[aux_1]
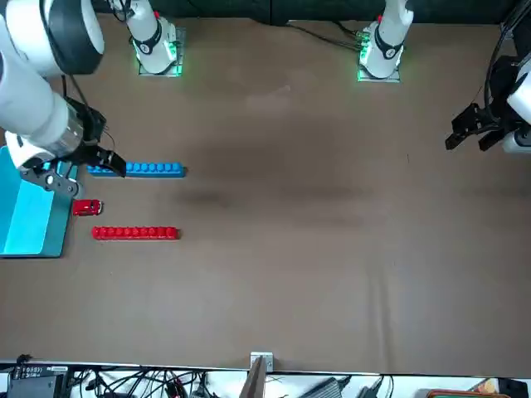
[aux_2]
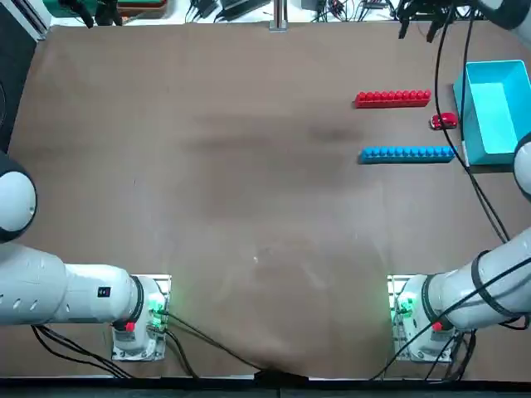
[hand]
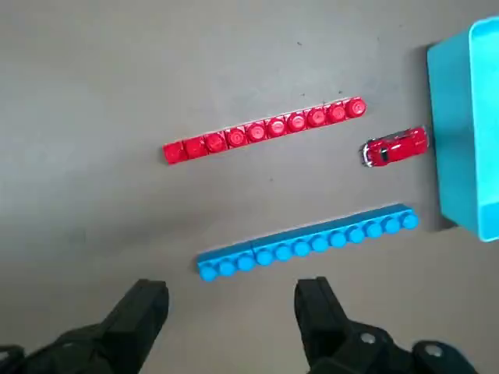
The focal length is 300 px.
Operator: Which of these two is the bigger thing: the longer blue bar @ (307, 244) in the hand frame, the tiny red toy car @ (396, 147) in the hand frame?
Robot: The longer blue bar is the larger one.
